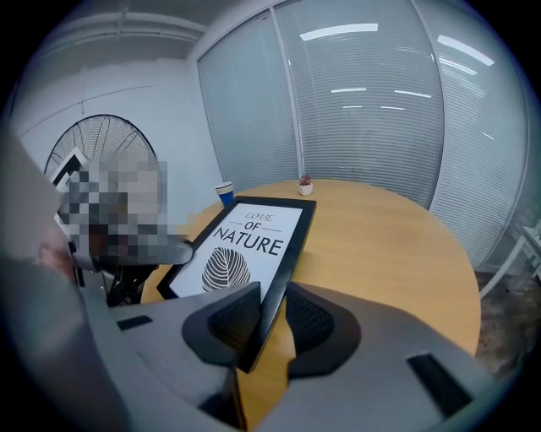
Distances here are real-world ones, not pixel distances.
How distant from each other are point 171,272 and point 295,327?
0.559ft

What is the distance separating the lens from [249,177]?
1.415 metres

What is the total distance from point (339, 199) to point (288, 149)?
0.770m

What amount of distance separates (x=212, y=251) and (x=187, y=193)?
5.200ft

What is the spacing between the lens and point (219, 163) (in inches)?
60.77

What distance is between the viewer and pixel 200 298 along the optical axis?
0.214ft

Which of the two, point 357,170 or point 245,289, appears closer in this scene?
point 245,289

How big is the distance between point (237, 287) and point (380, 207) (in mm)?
531

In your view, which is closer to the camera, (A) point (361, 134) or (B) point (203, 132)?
(A) point (361, 134)

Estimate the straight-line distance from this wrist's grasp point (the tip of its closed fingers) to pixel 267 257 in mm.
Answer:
29

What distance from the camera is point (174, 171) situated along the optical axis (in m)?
1.222

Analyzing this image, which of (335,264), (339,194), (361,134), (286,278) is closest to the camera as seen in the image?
(286,278)

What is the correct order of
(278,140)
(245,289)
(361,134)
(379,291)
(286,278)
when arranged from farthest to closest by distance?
(278,140)
(361,134)
(379,291)
(286,278)
(245,289)

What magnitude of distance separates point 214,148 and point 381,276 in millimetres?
1879

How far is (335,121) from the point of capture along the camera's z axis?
2.426 ft

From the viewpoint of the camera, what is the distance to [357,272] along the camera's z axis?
20.5 centimetres

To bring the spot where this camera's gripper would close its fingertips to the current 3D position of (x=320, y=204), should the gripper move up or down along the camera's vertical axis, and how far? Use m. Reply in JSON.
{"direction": "up", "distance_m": 0.098}

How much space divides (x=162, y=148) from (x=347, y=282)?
1837 mm

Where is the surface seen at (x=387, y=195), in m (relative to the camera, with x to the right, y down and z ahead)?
(0.532, -0.098, 0.466)

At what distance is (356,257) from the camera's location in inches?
9.20

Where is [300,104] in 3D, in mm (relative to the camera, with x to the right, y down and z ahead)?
(219, -869, 785)

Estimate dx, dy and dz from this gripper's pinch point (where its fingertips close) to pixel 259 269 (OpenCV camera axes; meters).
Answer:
(-0.007, 0.003, 0.021)

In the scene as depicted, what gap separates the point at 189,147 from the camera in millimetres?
1273

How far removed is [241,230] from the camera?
0.534 ft

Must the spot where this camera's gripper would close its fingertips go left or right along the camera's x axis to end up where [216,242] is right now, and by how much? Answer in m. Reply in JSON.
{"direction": "left", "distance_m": 0.069}

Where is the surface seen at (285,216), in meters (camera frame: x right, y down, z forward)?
(0.017, 0.000, 0.164)

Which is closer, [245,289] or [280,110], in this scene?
[245,289]
